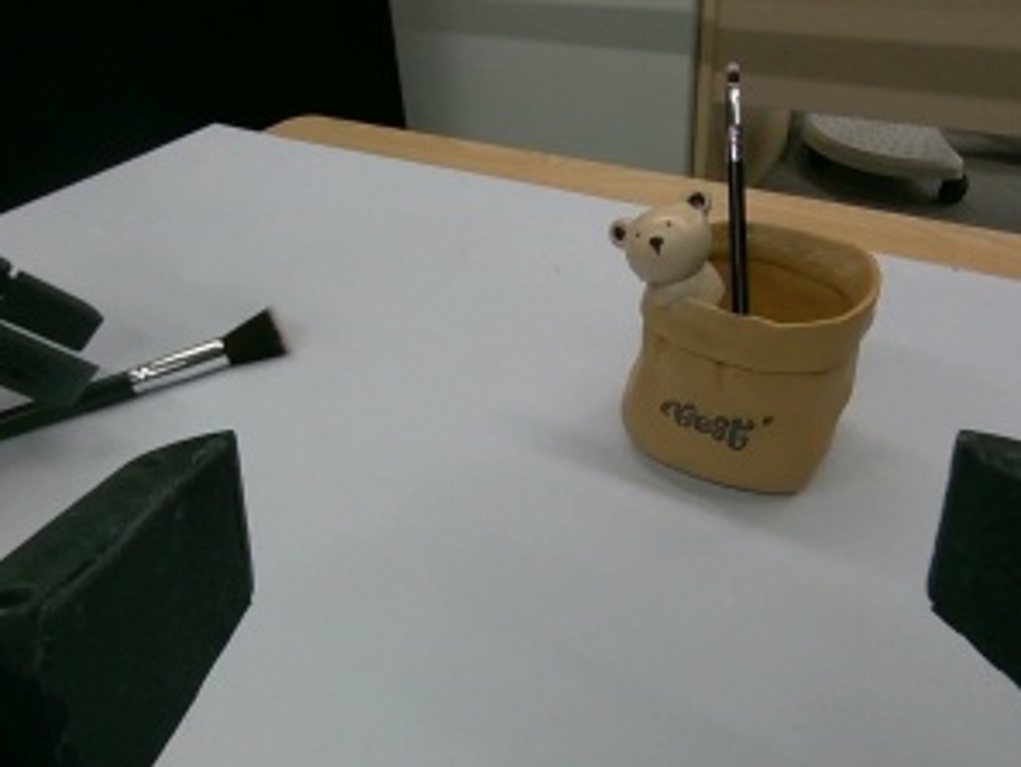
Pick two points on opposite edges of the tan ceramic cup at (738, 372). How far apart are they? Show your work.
Actual size ≈ 9.8 cm
Edges: (708, 479), (780, 228)
Size in the image = √((780 − 708)² + (479 − 228)²) = 261 px
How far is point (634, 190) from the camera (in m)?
0.528
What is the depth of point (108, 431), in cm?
33.7
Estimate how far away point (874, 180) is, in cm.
181.9
